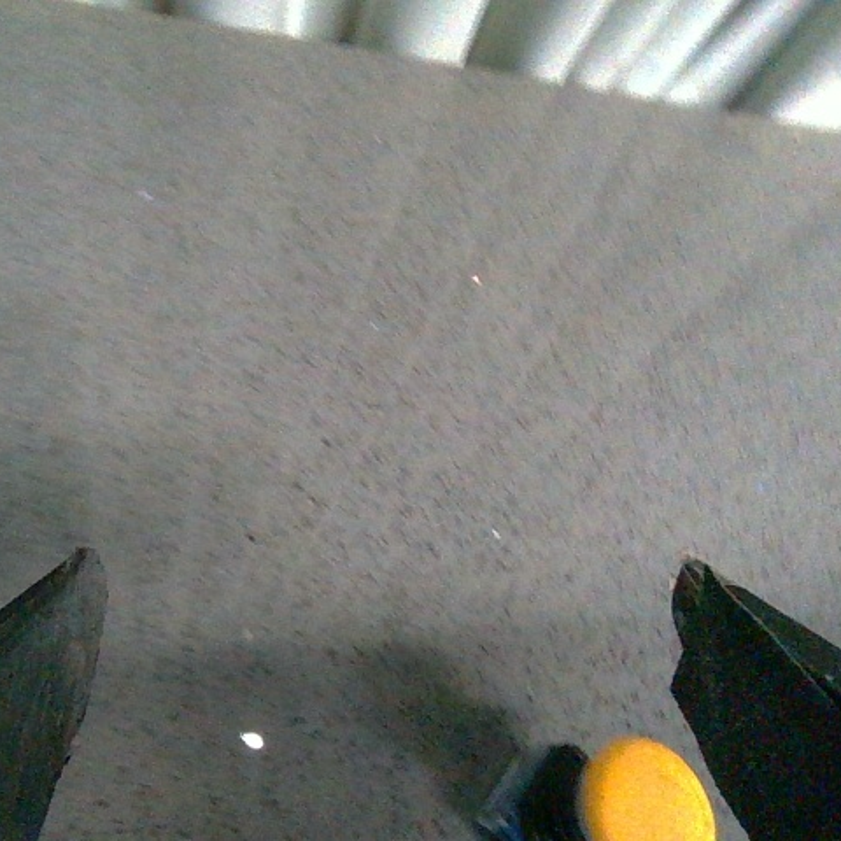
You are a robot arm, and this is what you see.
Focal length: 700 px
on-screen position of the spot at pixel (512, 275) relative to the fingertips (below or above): above
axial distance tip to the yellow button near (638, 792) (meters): 0.034
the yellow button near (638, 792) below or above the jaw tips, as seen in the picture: below
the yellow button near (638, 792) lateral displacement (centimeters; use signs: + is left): -7.6
